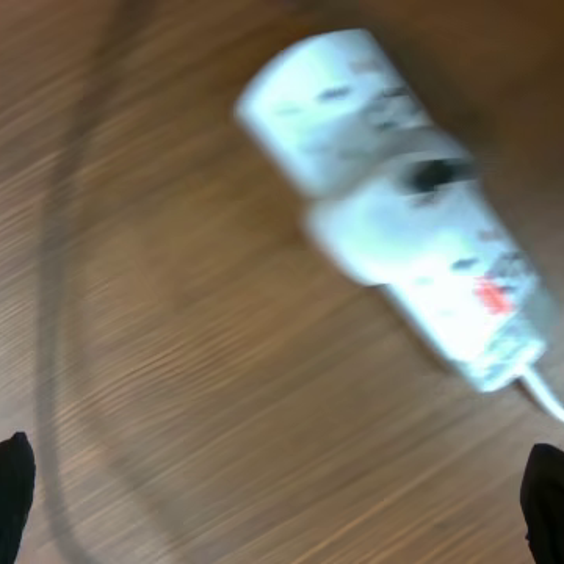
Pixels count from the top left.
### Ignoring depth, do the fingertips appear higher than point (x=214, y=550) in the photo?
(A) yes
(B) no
(A)

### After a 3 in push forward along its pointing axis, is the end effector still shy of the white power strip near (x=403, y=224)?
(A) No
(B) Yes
(B)

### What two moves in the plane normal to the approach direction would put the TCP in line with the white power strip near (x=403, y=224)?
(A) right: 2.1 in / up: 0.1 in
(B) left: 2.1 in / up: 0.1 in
(A)

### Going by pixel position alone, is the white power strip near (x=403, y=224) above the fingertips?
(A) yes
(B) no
(A)

